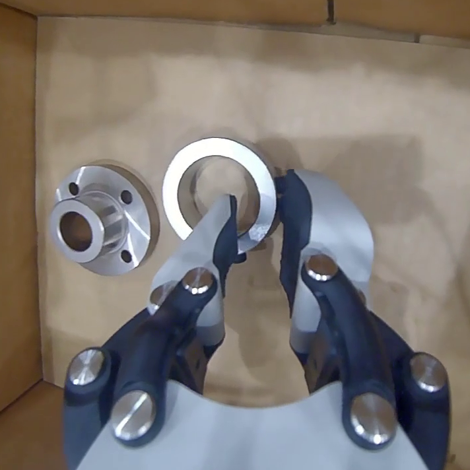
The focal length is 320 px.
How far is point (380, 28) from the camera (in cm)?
11.5
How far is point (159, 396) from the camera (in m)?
0.061
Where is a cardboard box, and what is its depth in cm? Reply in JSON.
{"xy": [448, 160], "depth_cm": 11.9}
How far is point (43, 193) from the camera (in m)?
0.169
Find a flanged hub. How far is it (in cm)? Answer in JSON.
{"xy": [105, 216], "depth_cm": 14.1}
